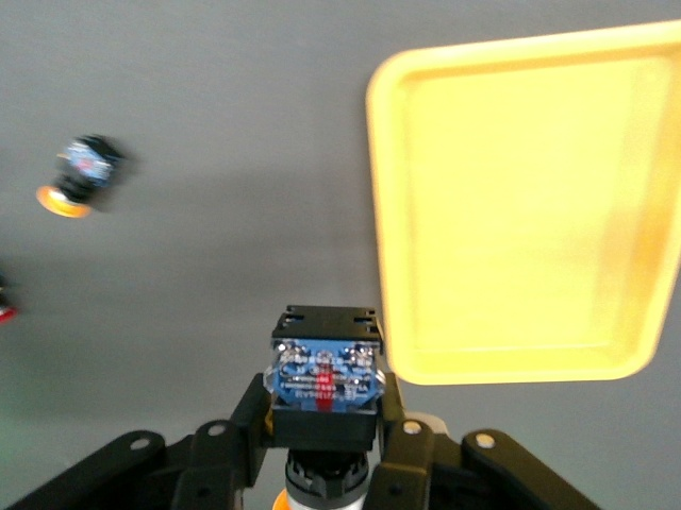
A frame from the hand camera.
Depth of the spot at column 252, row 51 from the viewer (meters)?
about 0.35 m
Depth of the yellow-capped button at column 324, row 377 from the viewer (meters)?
about 0.13 m
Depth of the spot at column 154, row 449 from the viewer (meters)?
about 0.11 m
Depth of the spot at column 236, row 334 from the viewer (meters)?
about 0.48 m
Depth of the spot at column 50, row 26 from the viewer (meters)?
about 0.35 m
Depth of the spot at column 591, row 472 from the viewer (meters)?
about 0.53 m
